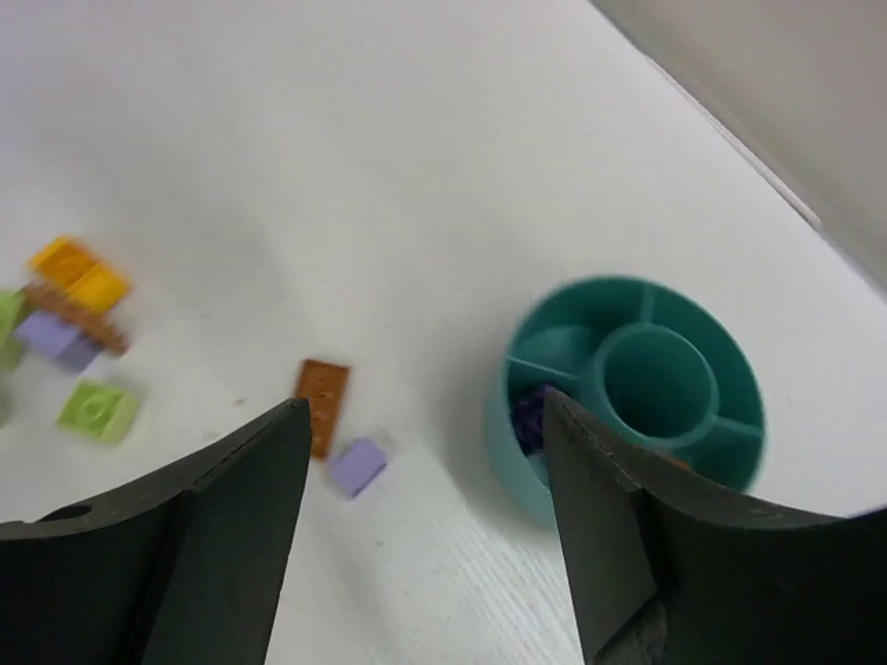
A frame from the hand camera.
**Question:** Drag the lilac brick at pixel x=50, y=335 horizontally toward the nearest side edge of the frame. Which of its sides is at the front, right or left?
**Answer:** left

**Question:** If this photo were printed and then turned round through a full circle, which side would the lilac brick at pixel x=50, y=335 be on, right or left?
**Answer:** left

**Question:** Were the small orange-yellow square plastic brick at pixel x=65, y=263 dragged directly toward the gripper, would it drift left or right in this view?
**Answer:** right

